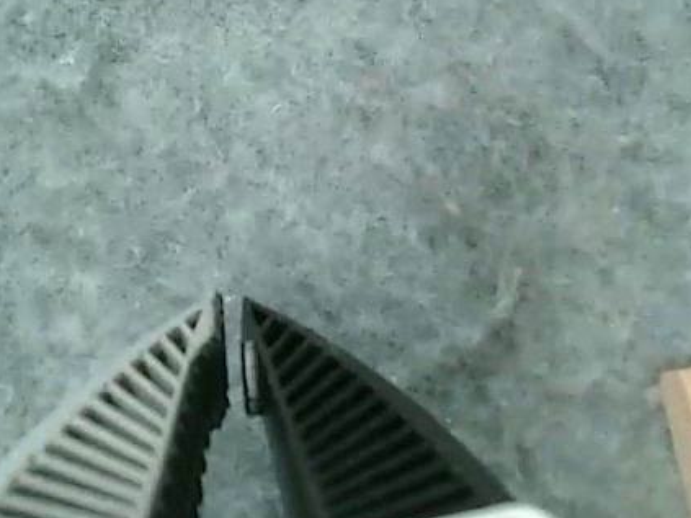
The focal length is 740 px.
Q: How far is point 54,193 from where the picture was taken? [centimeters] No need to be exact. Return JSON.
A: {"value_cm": 16}
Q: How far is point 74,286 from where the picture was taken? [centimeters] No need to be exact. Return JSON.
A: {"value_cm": 16}
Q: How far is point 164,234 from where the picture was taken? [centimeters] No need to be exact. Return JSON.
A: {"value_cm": 16}
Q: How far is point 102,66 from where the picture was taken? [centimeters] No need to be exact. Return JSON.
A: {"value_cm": 17}
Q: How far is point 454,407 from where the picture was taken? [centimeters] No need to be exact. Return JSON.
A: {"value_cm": 17}
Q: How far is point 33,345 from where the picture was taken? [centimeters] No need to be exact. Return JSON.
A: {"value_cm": 16}
